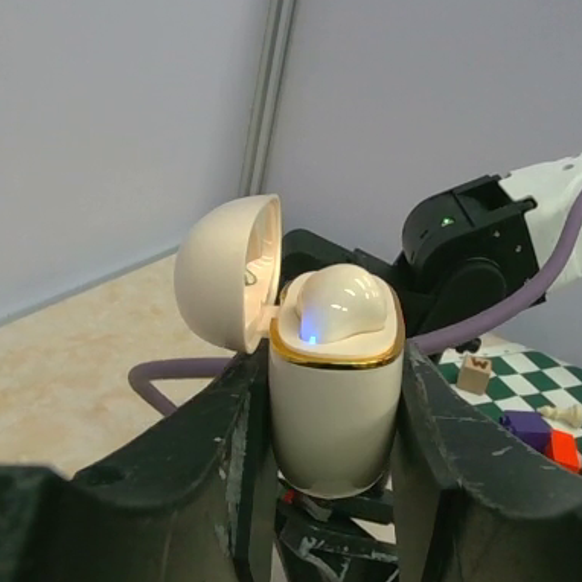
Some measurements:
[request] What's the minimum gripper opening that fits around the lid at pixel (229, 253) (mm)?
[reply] around 19 mm
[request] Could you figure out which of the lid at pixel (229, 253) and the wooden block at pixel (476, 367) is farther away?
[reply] the wooden block
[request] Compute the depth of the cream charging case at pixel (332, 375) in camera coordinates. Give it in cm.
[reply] around 9.9 cm
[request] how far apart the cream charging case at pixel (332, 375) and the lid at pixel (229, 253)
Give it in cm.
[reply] around 3.0 cm
